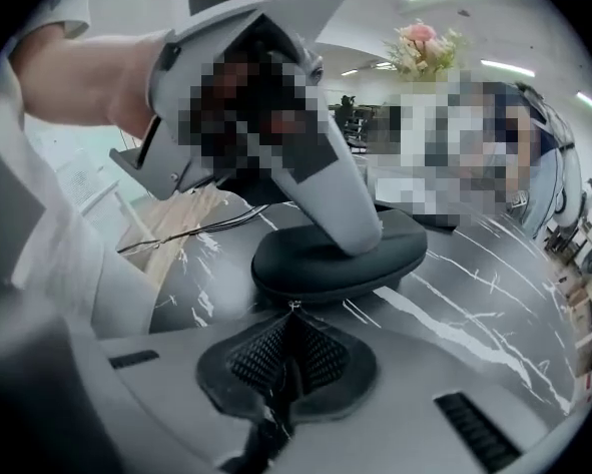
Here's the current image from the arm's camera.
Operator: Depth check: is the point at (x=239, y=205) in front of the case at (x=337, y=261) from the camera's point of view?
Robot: No
